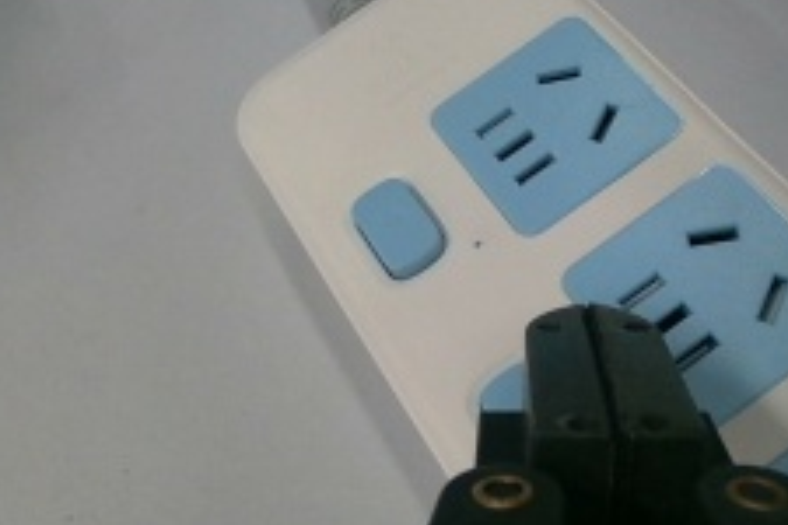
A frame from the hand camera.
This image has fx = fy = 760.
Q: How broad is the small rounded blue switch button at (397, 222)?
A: Something like 0.5 inches.
